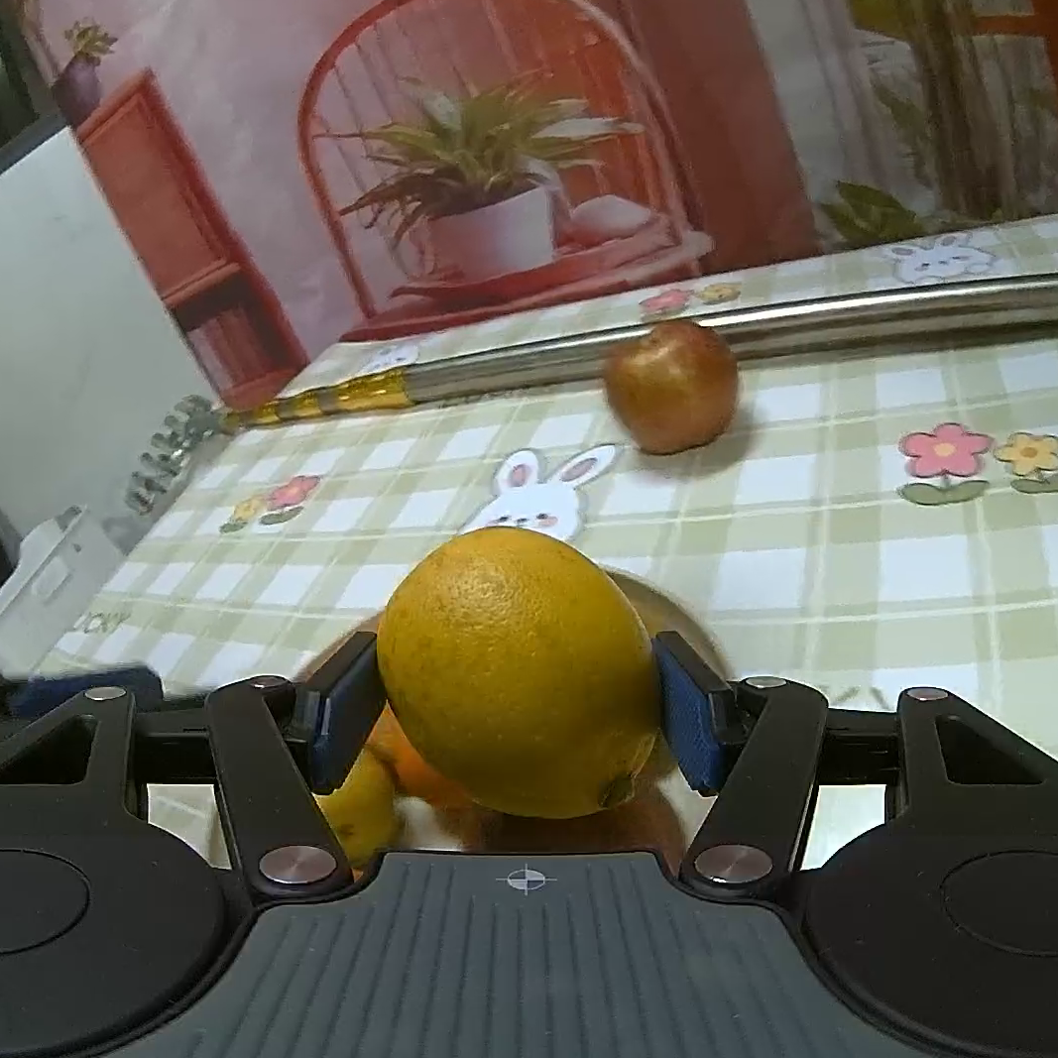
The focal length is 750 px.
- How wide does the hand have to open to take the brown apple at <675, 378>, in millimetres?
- 63 mm
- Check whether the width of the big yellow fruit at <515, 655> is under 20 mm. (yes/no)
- no
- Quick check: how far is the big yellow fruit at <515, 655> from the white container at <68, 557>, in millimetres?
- 1298 mm
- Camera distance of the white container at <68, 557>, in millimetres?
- 1134 mm
